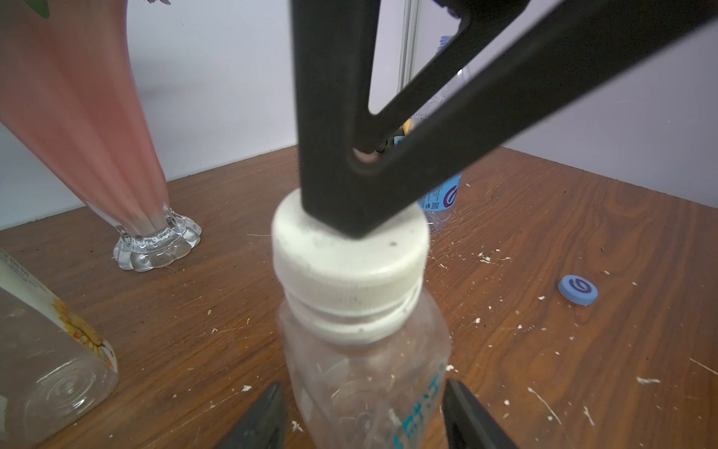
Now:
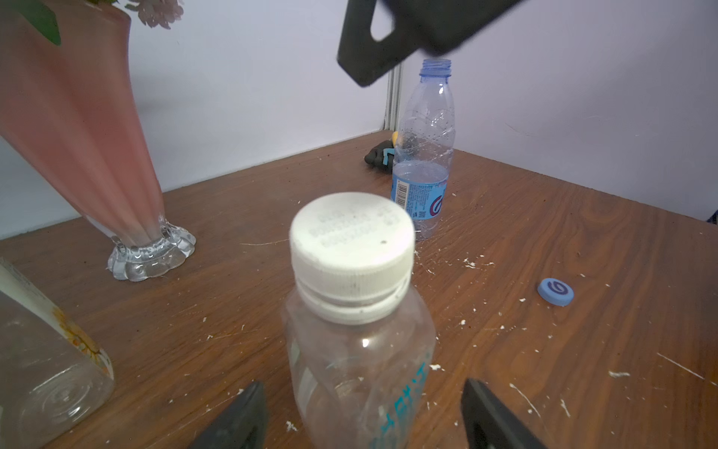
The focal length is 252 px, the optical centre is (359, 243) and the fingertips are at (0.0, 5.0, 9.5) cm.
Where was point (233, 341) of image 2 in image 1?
[238, 335]
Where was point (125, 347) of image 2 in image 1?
[130, 339]
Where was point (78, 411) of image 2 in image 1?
[82, 403]
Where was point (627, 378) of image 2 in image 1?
[657, 385]
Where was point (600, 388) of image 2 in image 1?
[626, 396]
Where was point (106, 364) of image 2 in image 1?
[109, 357]
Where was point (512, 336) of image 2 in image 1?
[530, 336]
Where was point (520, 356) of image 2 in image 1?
[539, 358]
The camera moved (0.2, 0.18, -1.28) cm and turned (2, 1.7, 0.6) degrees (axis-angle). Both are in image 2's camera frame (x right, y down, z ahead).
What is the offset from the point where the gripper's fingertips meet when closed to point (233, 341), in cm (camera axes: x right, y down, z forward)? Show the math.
In image 1: (238, 335)
Lens distortion: small
With the camera's turn undone = (238, 335) rotated by (-2, -1.7, -0.6) degrees = (228, 348)
Disparity in y = 348 - 341 = 7 px, too small to triangulate
Depth by eye: about 23.4 cm
Right of the camera: about -11.7 cm
Down from the camera: about 8.4 cm
From the fingertips = (right, down, depth) - fingertips = (-11.7, 8.4, 23.4) - (0.0, 5.0, 9.5) = (-11.7, 3.4, 13.9) cm
Would the fingertips close on that exact spot? no
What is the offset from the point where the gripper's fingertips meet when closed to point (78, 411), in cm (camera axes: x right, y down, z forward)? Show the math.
In image 1: (82, 403)
Lens distortion: small
With the camera's turn undone = (82, 403) rotated by (-2, -1.7, -0.6) degrees = (60, 425)
Disparity in x = 60 - 78 = -18 px
Pixels from centre = 60 - 359 = -299 px
Depth = (focal length * move right - pixels from centre * move ahead) / disparity = (252 * 0.2 - (-299) * (-1.28)) / (-18) = (50.4 - 382.72) / (-18) = -332.32 / (-18) = 18.5 cm
Right of the camera: about -20.9 cm
Down from the camera: about 11.5 cm
From the fingertips = (right, down, depth) - fingertips = (-20.9, 11.5, 18.5) - (0.0, 5.0, 9.5) = (-20.9, 6.5, 9.0) cm
Would the fingertips close on that exact spot? no
